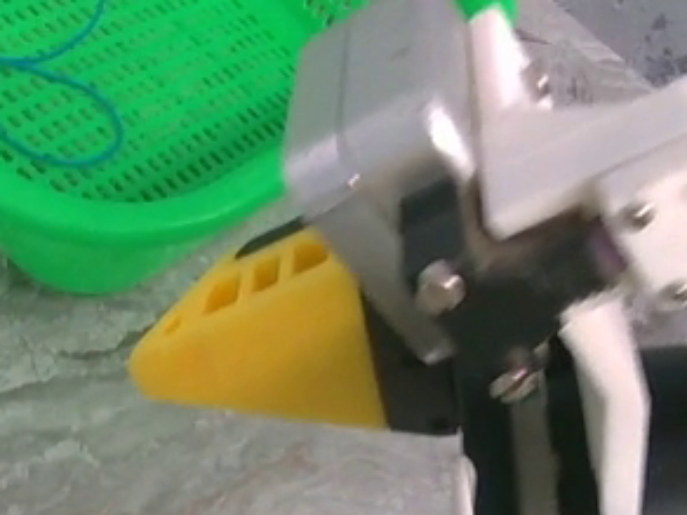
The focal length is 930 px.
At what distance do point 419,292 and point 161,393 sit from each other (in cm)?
12.7

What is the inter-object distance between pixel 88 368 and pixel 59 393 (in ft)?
0.050

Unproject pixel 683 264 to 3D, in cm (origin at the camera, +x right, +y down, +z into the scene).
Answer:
(4.0, 0.1, 10.5)

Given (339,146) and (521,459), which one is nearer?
(339,146)

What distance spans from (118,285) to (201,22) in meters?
0.169

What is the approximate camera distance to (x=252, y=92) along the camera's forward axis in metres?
0.462

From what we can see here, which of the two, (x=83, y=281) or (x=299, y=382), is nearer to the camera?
(x=299, y=382)

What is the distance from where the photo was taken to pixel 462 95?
118 mm

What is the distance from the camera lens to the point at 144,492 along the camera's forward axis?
0.340 m

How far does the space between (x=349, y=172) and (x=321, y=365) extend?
95 millimetres

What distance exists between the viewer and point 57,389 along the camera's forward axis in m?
0.354

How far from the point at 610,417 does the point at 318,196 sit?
54mm

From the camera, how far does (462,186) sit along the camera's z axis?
112 mm

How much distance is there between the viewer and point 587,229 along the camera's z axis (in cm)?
10.6

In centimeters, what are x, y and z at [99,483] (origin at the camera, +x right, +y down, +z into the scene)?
(-8.7, 8.2, 33.8)

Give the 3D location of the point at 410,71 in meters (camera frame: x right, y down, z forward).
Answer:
(0.009, -0.023, 0.119)

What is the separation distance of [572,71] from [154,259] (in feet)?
1.037

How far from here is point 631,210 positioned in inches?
3.95

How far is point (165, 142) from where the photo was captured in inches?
16.84

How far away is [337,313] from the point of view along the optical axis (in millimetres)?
193

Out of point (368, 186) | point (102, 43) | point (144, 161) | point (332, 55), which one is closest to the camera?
point (368, 186)

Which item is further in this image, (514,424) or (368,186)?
(514,424)

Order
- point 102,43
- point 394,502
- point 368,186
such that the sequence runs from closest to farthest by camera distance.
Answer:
1. point 368,186
2. point 394,502
3. point 102,43
